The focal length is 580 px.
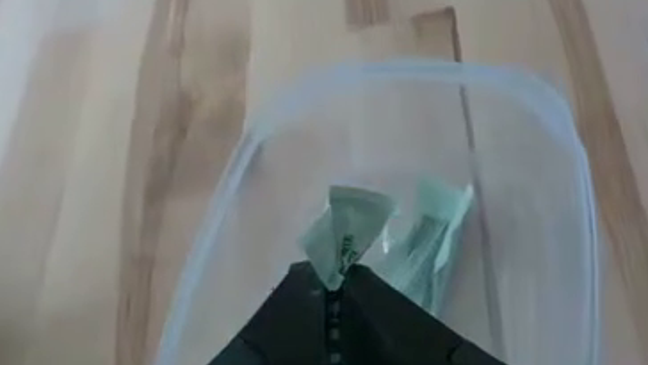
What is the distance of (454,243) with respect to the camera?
0.606 ft

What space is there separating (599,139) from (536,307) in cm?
5.8

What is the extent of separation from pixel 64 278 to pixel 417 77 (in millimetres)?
162

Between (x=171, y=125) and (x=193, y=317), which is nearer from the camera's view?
(x=193, y=317)

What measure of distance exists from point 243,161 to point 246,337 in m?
0.158

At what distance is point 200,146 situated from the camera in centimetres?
23.8

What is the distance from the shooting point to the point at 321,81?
0.770 feet

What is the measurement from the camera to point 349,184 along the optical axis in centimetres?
20.8

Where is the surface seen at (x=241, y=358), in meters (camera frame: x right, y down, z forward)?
(-0.010, 0.021, 0.068)

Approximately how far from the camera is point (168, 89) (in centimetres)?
26.0

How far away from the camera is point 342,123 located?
8.73 inches

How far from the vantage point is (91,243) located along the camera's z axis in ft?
0.761

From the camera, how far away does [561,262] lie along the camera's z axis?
0.174 meters

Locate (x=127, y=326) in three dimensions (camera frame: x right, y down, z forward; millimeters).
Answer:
(-74, 54, 209)

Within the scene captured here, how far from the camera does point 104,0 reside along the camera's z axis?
1.010ft

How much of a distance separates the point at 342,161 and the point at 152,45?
0.126m

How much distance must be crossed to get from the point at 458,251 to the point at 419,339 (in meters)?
0.114

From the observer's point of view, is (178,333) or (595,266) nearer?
(595,266)

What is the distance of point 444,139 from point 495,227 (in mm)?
37

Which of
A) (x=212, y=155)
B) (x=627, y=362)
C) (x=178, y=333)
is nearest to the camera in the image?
(x=627, y=362)

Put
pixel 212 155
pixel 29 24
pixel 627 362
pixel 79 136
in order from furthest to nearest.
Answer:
pixel 29 24 > pixel 79 136 > pixel 212 155 > pixel 627 362

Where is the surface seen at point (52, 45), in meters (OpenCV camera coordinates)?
(-0.149, -0.075, 0.304)

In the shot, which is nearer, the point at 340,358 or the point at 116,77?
the point at 340,358
